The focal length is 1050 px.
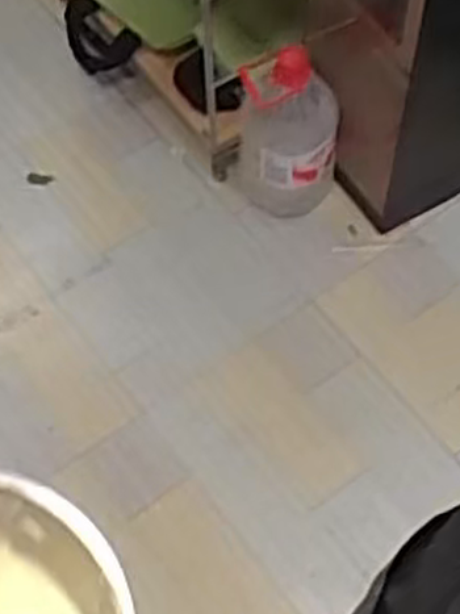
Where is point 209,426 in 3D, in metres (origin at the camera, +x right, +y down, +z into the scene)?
(-0.031, 0.186, 1.641)

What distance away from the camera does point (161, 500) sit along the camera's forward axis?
62.62 inches

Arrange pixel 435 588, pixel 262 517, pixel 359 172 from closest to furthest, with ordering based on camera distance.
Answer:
1. pixel 435 588
2. pixel 262 517
3. pixel 359 172

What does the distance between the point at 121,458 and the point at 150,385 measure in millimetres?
126

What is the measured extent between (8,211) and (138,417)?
16.80 inches

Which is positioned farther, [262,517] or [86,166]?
[86,166]

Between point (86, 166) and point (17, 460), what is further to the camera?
point (86, 166)

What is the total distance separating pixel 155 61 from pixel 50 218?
0.335 metres

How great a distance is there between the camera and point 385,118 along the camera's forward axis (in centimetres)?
172.0

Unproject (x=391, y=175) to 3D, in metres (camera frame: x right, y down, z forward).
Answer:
(0.272, -0.222, 1.748)

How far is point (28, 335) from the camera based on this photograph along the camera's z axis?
1740mm

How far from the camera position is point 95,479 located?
160.1 cm

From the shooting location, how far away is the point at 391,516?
156.5 centimetres

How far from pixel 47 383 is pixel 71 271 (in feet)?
0.675

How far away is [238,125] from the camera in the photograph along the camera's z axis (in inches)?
70.57

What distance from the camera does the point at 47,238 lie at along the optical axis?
70.56 inches

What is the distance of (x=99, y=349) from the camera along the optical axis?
1.702 m

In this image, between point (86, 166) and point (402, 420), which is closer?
point (402, 420)

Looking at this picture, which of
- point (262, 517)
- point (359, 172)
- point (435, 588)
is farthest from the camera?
point (359, 172)

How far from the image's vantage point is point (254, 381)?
167.7 centimetres

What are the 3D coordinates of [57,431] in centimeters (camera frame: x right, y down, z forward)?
(-26.3, 19.1, 162.5)

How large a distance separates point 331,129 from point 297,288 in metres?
0.270

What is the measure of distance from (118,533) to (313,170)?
2.138ft
